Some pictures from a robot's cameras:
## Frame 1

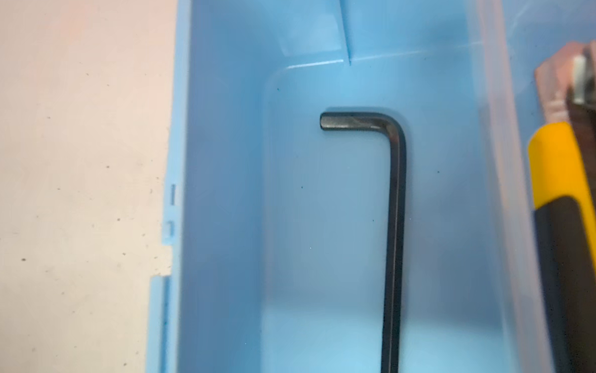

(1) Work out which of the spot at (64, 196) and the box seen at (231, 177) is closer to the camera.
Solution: box seen at (231, 177)
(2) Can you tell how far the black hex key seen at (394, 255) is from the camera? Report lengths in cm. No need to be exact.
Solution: 16
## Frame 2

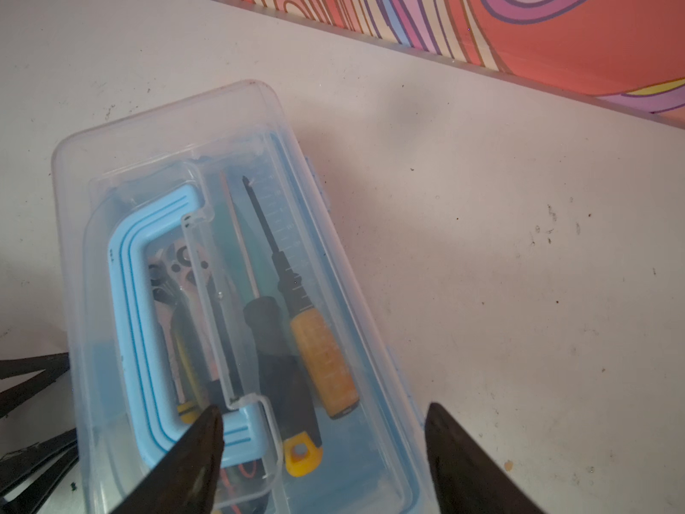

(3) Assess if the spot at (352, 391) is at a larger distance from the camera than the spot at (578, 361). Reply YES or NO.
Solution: NO
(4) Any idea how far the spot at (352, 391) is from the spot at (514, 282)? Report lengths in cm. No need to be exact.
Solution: 21
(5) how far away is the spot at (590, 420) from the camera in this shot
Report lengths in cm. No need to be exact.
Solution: 25
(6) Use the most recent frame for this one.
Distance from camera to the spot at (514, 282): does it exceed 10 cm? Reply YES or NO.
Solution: YES
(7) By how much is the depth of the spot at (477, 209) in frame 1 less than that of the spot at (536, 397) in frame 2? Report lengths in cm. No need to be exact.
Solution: 10
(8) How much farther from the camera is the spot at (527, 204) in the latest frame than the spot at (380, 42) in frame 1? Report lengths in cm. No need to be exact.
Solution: 14
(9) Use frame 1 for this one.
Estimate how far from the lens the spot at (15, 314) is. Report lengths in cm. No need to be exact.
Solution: 21
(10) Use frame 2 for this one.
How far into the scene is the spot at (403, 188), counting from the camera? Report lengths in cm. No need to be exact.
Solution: 31
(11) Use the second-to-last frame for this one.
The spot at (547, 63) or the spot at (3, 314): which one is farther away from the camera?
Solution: spot at (3, 314)
